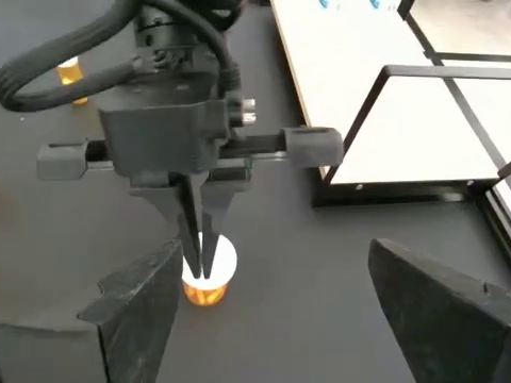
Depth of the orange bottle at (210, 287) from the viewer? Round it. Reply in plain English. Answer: I'd estimate 0.26 metres.
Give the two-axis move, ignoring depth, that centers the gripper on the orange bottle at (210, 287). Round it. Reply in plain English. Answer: Move 0.03 metres left and 0.11 metres down.
